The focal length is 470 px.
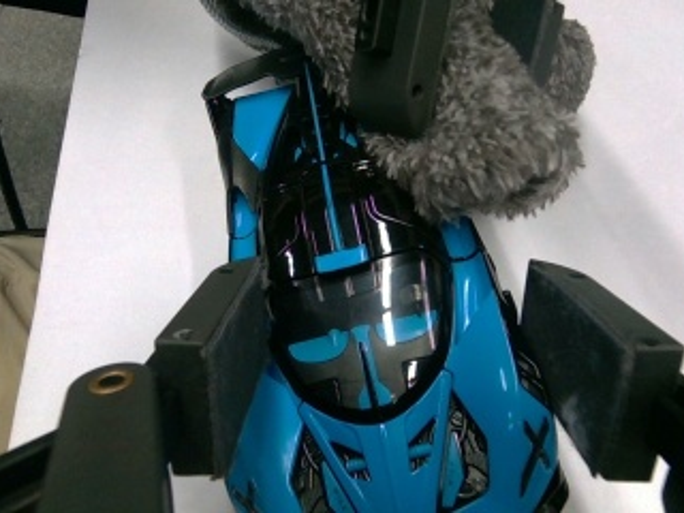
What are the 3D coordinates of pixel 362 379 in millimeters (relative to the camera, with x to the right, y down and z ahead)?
(4, 22, 82)

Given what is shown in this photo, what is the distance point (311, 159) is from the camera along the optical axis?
0.318 ft

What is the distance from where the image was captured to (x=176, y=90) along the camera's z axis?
7.47 inches

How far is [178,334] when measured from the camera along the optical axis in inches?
2.55

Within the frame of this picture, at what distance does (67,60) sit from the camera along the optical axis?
4.052ft

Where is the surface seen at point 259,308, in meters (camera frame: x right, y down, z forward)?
(-0.015, 0.009, 0.083)

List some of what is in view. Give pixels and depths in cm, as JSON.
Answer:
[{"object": "cloth", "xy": [477, 137], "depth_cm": 9.2}, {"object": "cabin", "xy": [366, 321], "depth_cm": 8.4}]

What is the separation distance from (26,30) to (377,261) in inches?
63.54

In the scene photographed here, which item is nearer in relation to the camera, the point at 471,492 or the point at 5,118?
the point at 471,492

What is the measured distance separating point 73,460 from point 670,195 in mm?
226

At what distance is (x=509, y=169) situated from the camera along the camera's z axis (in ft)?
0.292

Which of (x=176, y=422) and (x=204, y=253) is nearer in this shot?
(x=176, y=422)

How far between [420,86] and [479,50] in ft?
0.054

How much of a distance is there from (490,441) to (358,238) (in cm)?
4.3

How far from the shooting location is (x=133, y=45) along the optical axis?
0.203 m

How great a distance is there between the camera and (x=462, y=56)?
9.9cm

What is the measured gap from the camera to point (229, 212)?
0.105 meters

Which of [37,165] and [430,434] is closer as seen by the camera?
[430,434]
